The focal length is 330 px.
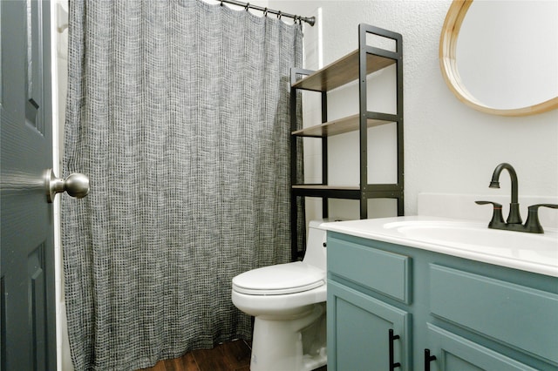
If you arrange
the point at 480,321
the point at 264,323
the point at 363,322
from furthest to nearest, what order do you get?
the point at 264,323, the point at 363,322, the point at 480,321

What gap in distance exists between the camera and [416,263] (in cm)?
89

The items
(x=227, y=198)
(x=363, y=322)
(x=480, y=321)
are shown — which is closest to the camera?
(x=480, y=321)

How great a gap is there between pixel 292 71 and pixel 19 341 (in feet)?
6.44

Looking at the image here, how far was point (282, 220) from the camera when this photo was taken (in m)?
2.21

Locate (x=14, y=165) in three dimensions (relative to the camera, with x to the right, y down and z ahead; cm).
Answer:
(-29, -2, 36)

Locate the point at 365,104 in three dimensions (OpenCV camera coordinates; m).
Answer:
(0.40, -0.37, 1.50)

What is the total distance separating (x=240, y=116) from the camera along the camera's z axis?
2084 millimetres

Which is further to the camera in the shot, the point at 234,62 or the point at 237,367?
the point at 234,62

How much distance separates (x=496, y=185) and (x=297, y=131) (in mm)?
1230

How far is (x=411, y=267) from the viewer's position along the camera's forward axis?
0.90 metres

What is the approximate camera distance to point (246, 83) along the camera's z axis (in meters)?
2.10

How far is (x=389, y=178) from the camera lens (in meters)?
1.67

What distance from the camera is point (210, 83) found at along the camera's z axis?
2.00 meters

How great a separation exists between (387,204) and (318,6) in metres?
1.43

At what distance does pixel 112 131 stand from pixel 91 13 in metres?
0.60

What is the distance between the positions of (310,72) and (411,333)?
66.3 inches

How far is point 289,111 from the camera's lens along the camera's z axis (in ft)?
7.32

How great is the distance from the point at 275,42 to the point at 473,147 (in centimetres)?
145

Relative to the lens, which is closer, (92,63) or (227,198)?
(92,63)

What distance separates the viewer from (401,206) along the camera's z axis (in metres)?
1.58

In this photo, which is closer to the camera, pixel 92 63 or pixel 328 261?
pixel 328 261

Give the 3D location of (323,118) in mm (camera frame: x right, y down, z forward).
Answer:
(289, -443, 2154)
